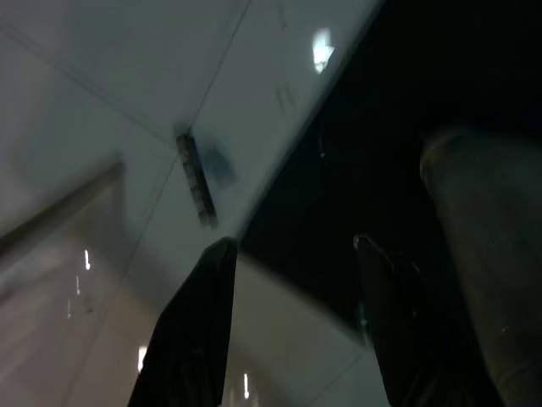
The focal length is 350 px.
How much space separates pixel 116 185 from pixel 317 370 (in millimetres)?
683

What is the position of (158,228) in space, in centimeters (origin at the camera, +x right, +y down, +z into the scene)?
(-28.8, 6.6, 83.6)

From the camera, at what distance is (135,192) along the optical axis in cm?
82.0

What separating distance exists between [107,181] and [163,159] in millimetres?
164

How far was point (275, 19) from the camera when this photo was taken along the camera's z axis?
0.55 m

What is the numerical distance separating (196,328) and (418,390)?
0.05 m

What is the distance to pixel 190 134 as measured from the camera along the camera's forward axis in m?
0.66

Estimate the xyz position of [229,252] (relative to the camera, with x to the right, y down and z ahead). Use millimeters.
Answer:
(-13, 14, 94)

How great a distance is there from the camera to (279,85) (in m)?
0.58

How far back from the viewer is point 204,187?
669mm

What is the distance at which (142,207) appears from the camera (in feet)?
2.72

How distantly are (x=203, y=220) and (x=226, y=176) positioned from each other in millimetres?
113

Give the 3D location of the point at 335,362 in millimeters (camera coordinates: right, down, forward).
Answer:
(148, 401, 849)

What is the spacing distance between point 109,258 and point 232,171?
490 mm

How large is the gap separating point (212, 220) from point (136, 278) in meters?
0.37

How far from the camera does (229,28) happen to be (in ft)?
1.90

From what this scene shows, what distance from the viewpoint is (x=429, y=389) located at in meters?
0.07

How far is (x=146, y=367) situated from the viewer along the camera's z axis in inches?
2.43
